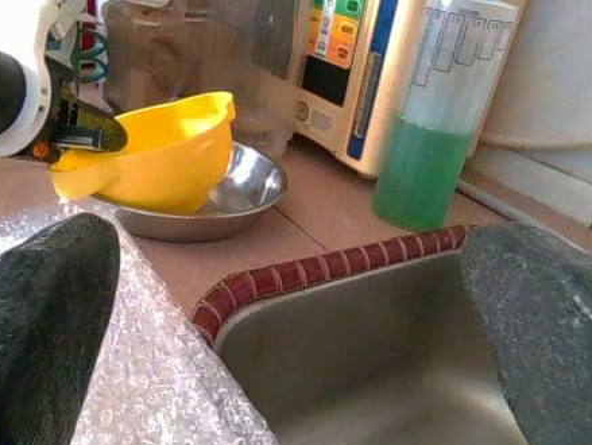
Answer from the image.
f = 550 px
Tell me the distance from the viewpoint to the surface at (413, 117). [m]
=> It's about 0.400 meters away.
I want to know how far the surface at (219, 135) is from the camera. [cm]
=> Somewhere near 34.1 centimeters.
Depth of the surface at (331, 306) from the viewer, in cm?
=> 37.8 centimeters from the camera.
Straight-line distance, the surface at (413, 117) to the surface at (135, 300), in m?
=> I get 0.243 meters.
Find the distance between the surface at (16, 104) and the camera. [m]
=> 0.259 meters from the camera.
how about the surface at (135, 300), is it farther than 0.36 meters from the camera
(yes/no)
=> no
